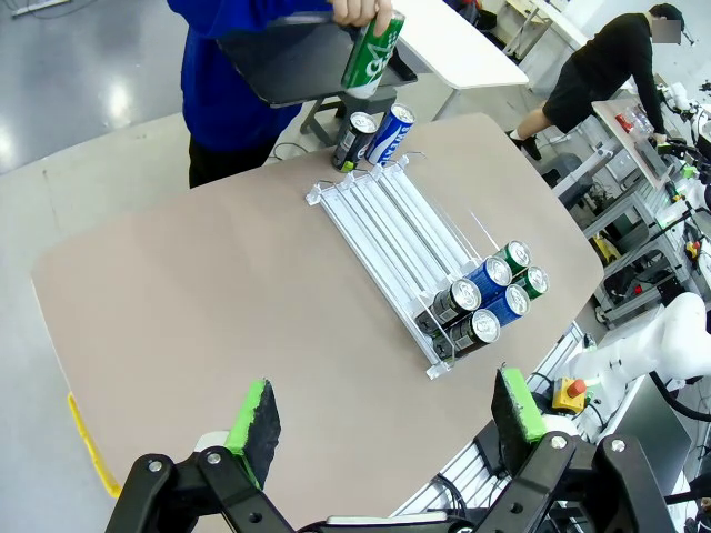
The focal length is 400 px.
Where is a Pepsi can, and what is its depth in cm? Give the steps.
Pixel: (492, 277)
Edge pixels: (479, 266), (502, 290)
Span in pixels = √((502 - 479)² + (290 - 266)²) = 33 px
Physical span ≈ 5.2 cm
Depth = focal length × physical span / span in pixels = 400 × 5.2 / 33 = 63.0 cm
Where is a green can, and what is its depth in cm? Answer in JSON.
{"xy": [534, 280], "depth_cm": 62.2}
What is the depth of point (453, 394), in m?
0.637
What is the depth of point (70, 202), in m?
1.359
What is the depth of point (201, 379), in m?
0.501
